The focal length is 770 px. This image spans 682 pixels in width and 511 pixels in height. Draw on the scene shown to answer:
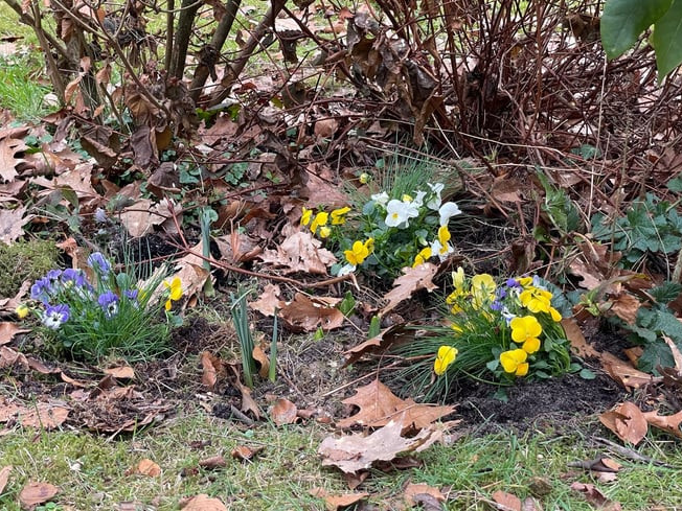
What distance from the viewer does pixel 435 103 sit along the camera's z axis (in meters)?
2.69

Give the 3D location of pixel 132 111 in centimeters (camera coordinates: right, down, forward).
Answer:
(-81, -56, 300)

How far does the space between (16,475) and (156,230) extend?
1371mm

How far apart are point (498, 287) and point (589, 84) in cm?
122

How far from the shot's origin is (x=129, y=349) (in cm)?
232

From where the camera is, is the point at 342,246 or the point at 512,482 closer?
the point at 512,482

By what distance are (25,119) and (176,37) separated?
1029 millimetres

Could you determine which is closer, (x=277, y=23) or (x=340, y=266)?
(x=340, y=266)

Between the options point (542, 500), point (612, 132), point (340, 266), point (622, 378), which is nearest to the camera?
point (542, 500)

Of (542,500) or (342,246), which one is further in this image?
(342,246)

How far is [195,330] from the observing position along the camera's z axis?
2451 millimetres

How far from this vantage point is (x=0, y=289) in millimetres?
2609

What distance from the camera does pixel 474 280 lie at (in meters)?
2.21

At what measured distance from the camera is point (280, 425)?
6.80 feet

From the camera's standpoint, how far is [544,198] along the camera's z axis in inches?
109

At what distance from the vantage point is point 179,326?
7.90 feet

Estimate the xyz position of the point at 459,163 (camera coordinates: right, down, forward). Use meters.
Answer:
(0.46, -0.36, 3.02)

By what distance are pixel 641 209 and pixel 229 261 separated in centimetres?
144

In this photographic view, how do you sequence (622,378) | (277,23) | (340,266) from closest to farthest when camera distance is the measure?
(622,378), (340,266), (277,23)

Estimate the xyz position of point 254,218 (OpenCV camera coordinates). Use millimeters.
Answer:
(-345, -146, 3093)

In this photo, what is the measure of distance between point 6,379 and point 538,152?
2017 millimetres

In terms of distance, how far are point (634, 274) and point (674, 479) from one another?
0.64 meters

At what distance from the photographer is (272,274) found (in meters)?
2.77
